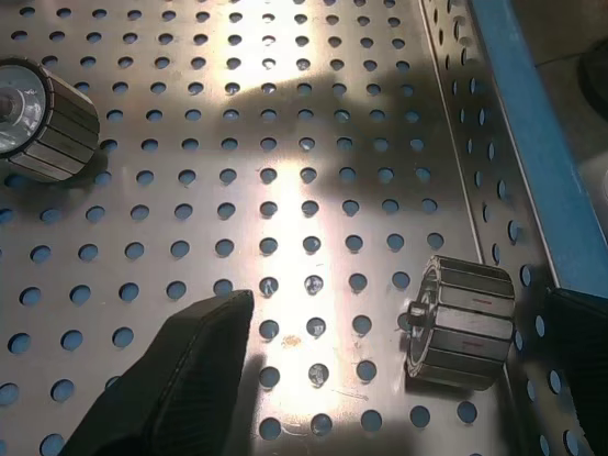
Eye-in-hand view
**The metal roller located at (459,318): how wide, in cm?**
roughly 3 cm

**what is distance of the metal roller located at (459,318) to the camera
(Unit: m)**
Roughly 0.11 m from the viewpoint.

